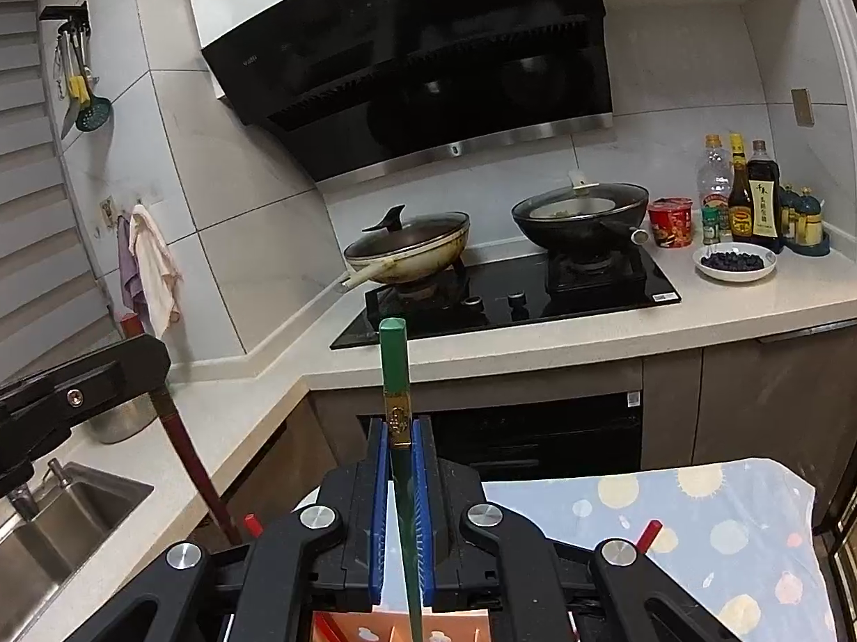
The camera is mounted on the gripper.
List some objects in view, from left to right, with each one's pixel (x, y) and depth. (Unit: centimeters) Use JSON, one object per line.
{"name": "white towel", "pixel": [159, 274], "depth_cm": 87.4}
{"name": "frying pan with lid", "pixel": [393, 251], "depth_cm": 94.2}
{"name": "black gas stove", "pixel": [459, 298], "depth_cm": 100.9}
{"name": "black wok", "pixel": [584, 222], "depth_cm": 77.6}
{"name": "sauce bottle", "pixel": [741, 202], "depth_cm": 78.7}

